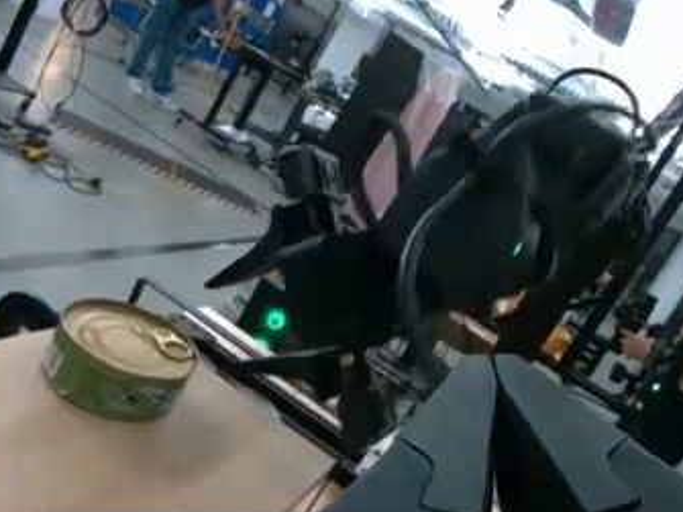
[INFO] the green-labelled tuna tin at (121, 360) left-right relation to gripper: Left.
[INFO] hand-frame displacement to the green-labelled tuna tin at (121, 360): Left 19.9 cm / down 12.7 cm / forward 25.3 cm.
